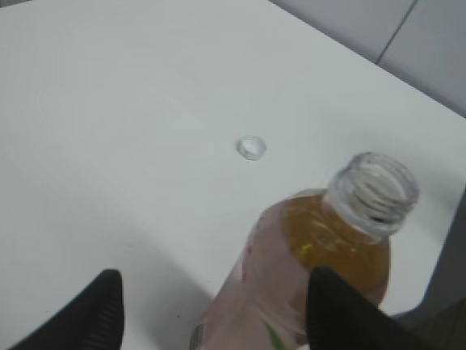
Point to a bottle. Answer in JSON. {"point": [289, 266]}
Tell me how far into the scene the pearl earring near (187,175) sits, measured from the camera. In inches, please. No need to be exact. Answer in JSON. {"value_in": null}
